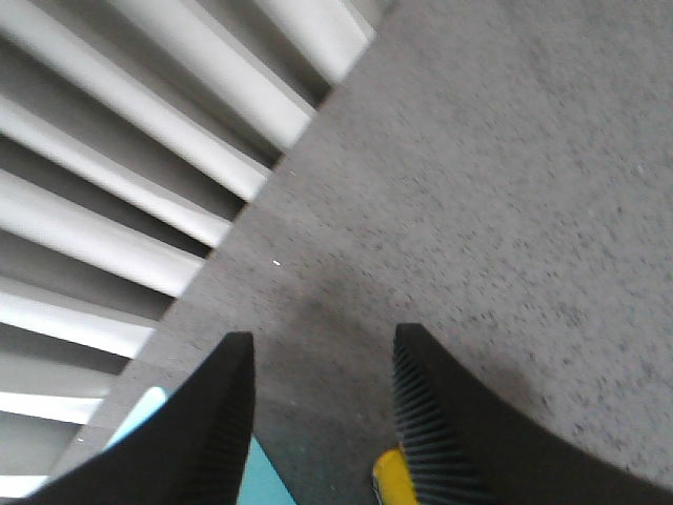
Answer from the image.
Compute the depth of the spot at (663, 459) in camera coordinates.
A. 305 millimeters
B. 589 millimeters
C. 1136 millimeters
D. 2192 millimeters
A

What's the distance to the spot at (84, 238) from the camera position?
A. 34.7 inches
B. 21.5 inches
B

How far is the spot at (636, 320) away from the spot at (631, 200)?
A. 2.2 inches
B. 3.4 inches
B

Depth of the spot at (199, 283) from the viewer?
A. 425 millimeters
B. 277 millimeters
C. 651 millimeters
C

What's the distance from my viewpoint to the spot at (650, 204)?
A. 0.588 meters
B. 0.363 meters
B

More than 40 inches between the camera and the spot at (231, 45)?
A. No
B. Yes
A

